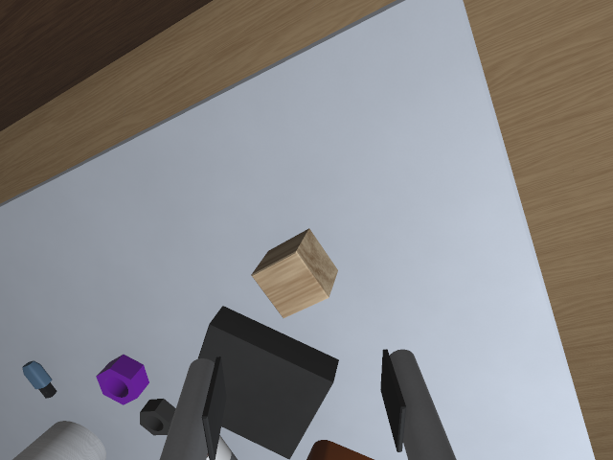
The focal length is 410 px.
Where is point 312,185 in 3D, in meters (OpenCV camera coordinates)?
(0.004, -0.025, 0.234)

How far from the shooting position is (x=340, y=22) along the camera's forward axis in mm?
875

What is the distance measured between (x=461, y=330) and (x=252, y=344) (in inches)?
5.11

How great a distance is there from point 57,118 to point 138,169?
108.5 cm

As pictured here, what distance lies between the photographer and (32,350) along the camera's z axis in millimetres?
356

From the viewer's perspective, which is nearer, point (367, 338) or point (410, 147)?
point (410, 147)

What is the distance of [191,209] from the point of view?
26.0 centimetres

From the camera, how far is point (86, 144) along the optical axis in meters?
1.146

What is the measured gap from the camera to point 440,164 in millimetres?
213

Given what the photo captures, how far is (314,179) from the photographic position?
233 millimetres

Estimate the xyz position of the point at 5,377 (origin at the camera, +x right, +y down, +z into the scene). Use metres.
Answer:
(-0.279, 0.136, 0.381)

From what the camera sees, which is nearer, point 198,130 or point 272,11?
point 198,130

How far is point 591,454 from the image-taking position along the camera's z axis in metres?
0.264

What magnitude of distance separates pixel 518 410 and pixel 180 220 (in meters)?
0.248

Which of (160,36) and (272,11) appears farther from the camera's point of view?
(160,36)

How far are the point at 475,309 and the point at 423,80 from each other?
0.133m

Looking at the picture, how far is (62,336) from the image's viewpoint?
33.9cm
